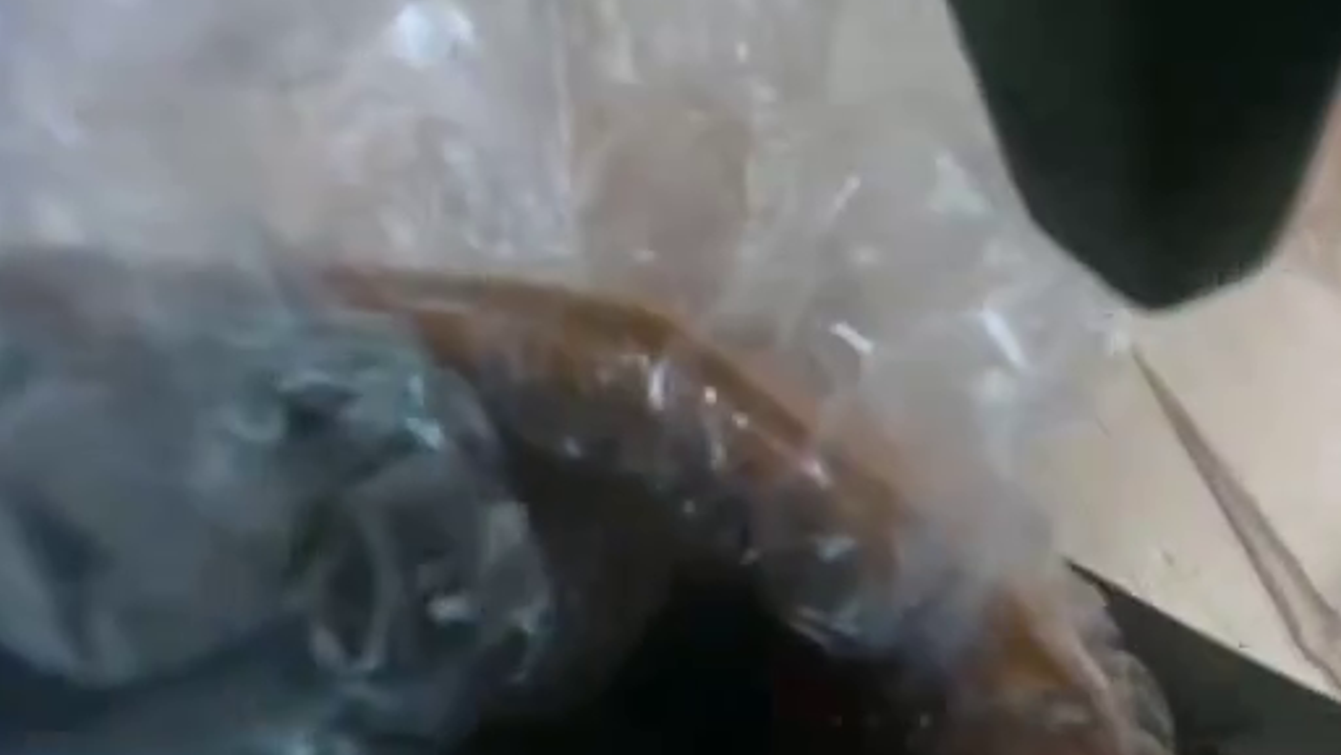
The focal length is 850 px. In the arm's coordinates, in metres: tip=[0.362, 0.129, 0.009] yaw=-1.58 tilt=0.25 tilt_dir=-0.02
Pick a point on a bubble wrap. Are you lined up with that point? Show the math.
Bubble wrap: pixel (335, 249)
Going straight down, the gripper lands at: (864, 555)
Error right in the picture ≈ -0.079 m
Error up in the picture ≈ 0.040 m
Picture right, in the arm's axes = (cos(yaw), sin(yaw)) = (cos(-1.58), sin(-1.58)) = (-0.009, -1.000)
Picture up, in the arm's axes = (-sin(yaw), cos(yaw)) = (1.000, -0.009)
Move = error right × picture right + error up × picture up = -0.079 × (-0.009, -1.000) + 0.040 × (1.000, -0.009) = (0.041, 0.079) m
New position = tip + move = (0.362, 0.129) + (0.041, 0.079) = (0.403, 0.208) m
Distance to move = √(0.041² + 0.079²) = 0.089 m
Lined up (within 0.02 m)? 0.089 ≥ 0.02, so no
